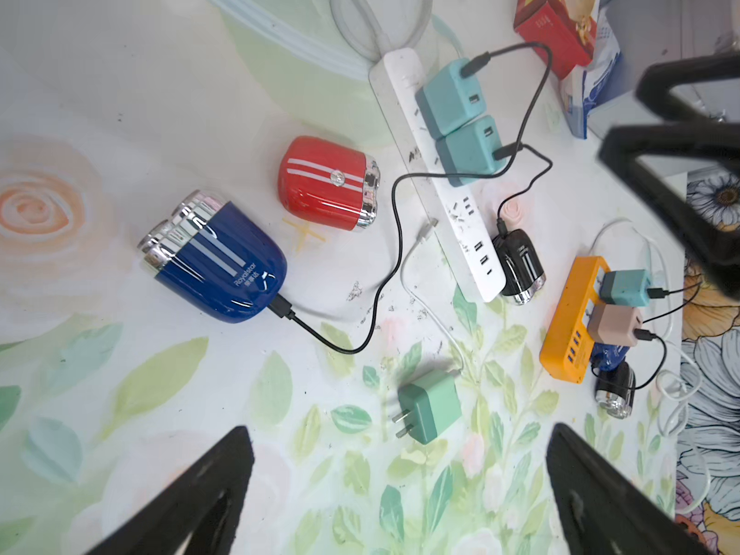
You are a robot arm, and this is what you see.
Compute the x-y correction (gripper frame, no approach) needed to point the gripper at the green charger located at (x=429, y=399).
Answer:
0.9 inches to the right, 4.6 inches down
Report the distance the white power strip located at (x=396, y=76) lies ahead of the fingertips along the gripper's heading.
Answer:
about 9.1 inches
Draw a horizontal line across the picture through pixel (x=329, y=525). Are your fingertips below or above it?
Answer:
above
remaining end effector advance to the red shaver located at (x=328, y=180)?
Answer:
about 6.0 inches
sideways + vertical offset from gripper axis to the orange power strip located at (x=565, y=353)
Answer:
7.4 inches to the right, 6.2 inches down
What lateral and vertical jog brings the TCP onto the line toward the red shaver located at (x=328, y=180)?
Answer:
2.0 inches to the left, 1.7 inches up
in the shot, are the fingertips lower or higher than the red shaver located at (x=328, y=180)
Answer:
lower
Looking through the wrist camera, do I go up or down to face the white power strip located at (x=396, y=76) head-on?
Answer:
up
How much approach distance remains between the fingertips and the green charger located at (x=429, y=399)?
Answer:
about 4.7 inches
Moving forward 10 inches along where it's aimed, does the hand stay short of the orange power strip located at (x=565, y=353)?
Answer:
no
